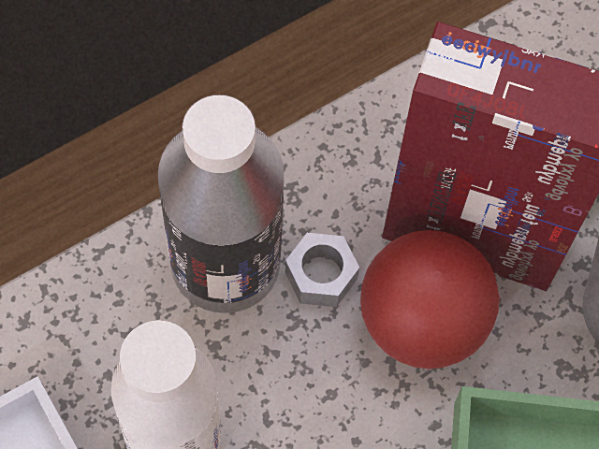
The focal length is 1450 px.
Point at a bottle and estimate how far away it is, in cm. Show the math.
Location: (165, 391)
Edge pixels: (111, 384), (215, 384)
Apparent span = 215 - 111 = 104 px
True span ≈ 4.3 cm
Distance = focal length × true span / apparent span = 1450 × 4.3 / 104 = 60.0 cm
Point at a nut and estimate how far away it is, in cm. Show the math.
Location: (328, 251)
Edge pixels: (286, 266), (357, 273)
Apparent span = √((357 - 286)² + (273 - 266)²) = 71 px
True span ≈ 3.6 cm
Distance = focal length × true span / apparent span = 1450 × 3.6 / 71 = 73.5 cm
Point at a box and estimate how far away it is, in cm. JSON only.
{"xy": [499, 152], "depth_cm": 62.2}
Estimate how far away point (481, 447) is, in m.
0.701
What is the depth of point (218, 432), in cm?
66.1
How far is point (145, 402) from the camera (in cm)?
58.4
